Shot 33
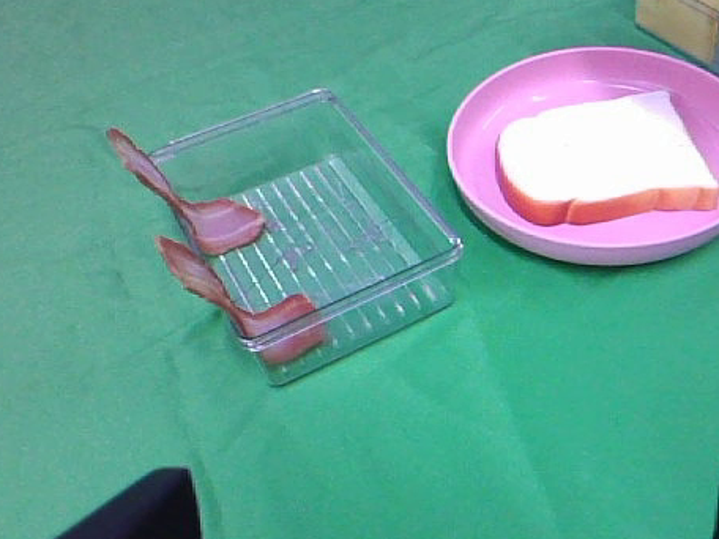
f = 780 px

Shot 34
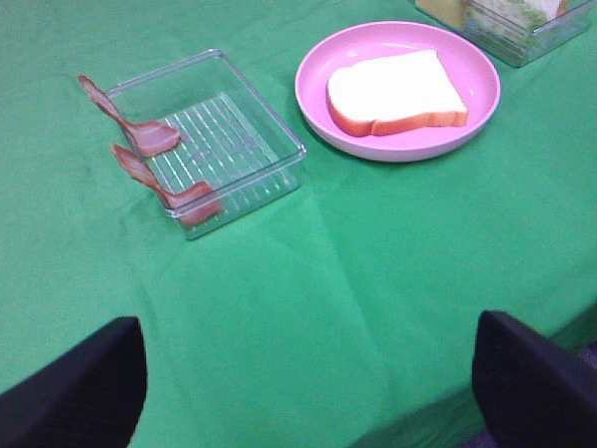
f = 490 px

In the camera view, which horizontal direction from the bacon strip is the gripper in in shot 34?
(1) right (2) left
(1)
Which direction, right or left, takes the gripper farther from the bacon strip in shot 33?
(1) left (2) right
(2)
